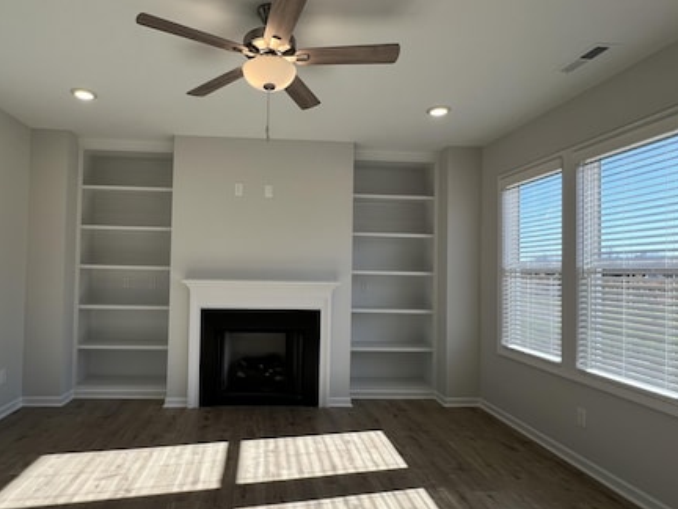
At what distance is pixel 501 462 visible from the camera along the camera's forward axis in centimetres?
314

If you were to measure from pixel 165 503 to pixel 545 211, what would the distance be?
334cm

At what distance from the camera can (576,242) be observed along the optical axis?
331cm

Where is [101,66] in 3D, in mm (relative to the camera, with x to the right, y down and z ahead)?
(-1482, -1163, 2626)

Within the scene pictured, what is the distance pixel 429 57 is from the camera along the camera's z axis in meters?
2.67

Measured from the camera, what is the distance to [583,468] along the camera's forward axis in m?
3.08

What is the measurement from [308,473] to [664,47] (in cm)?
314

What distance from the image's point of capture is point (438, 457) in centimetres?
316

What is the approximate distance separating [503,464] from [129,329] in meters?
3.58

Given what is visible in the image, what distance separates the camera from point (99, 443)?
9.95 feet

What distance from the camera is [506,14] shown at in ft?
7.45

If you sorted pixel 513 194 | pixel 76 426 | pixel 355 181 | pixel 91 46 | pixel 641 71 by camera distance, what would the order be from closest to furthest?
pixel 91 46 → pixel 641 71 → pixel 76 426 → pixel 513 194 → pixel 355 181

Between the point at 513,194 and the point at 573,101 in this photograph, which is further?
the point at 513,194

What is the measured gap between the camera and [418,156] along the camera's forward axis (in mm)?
4744

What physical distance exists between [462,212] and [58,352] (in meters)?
4.08

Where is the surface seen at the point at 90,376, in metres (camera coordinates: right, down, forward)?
(-2.62, 1.28, 4.36)

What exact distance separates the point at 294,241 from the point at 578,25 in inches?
106

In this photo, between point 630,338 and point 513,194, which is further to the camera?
point 513,194

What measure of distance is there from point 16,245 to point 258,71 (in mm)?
2996

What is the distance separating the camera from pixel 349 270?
439 centimetres

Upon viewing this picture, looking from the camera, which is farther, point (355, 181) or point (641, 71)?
point (355, 181)

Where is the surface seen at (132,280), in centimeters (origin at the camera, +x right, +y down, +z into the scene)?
(-218, 27, 444)

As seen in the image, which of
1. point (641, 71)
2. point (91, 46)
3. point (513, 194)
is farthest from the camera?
point (513, 194)
